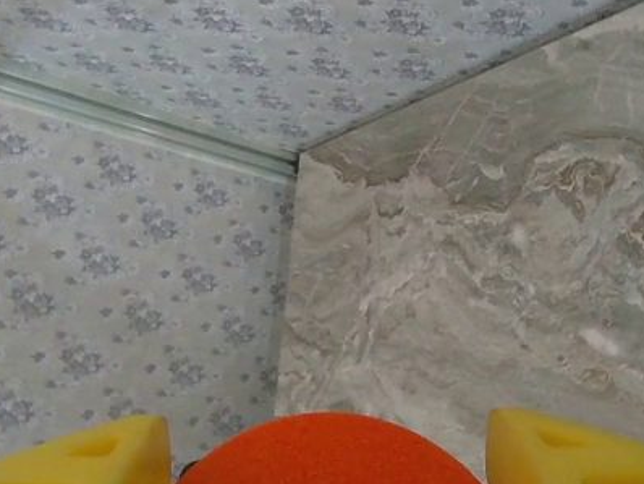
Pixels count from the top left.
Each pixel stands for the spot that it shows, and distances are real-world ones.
distance the spot at pixel 217,183 to the spot at pixel 348,460	79.6 centimeters
distance the spot at pixel 104,368 to the spot at pixel 529,374	48.5 centimeters
distance the spot at pixel 563,316 to the spot at pixel 118,449	45.1 centimeters
